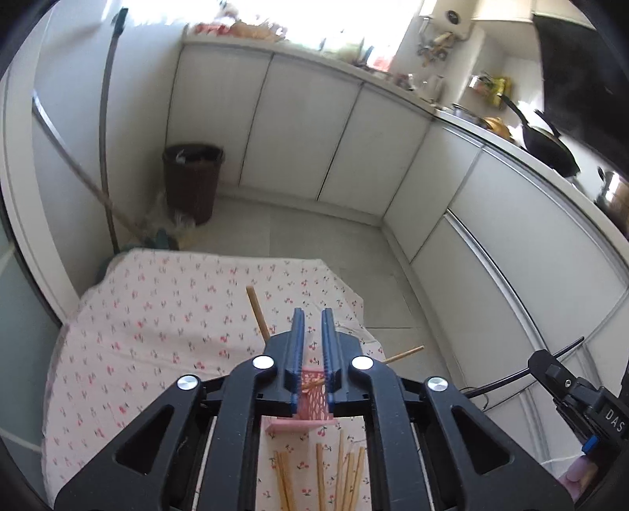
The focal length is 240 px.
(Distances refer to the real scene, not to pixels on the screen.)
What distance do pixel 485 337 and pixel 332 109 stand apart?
1.065 metres

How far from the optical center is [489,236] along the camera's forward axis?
66.6 cm

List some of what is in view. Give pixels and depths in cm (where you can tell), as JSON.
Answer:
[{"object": "pink basket", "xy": [313, 397]}, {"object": "cherry-print desk", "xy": [157, 315], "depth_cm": 34.9}]

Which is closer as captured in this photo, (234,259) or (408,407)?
(408,407)

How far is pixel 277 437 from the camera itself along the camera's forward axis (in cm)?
27.6

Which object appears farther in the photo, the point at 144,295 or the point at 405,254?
the point at 405,254

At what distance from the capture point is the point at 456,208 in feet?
2.715

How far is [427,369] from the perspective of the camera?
75.7cm

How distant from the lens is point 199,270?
1.481 ft

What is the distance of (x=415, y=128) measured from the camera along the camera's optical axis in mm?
996

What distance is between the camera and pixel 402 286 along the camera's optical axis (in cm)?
107.7

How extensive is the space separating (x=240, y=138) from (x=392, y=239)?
92.2 centimetres

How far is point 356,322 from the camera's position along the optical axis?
481 mm

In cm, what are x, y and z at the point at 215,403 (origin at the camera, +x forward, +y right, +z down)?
(6.5, -3.3, 4.8)

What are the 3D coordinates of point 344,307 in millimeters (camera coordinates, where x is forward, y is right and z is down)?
(501, 64, 108)

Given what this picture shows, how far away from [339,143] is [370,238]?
53.8 cm

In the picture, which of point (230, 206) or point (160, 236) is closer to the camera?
point (160, 236)

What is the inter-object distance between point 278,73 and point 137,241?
85.4 centimetres
